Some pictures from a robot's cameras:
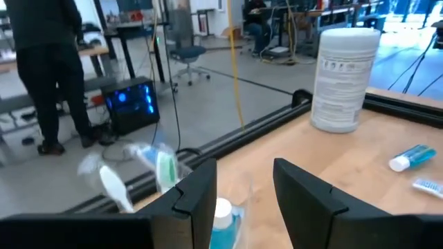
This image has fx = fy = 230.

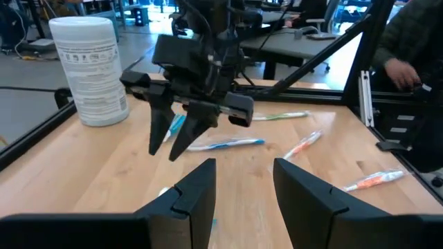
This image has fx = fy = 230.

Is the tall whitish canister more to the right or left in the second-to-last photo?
right
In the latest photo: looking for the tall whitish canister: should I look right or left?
left
